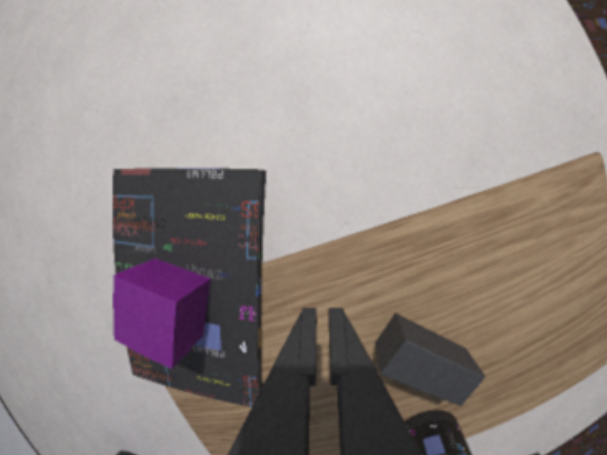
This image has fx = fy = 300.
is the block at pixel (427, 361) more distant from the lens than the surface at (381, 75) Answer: no
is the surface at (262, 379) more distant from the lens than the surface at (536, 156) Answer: yes
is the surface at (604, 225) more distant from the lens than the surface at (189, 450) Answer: no
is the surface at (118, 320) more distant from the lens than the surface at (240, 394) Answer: no
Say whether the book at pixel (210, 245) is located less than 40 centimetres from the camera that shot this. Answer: yes
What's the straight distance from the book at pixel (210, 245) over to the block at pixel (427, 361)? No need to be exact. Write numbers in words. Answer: seventeen centimetres
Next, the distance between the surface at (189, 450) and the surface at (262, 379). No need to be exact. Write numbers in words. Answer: sixteen centimetres
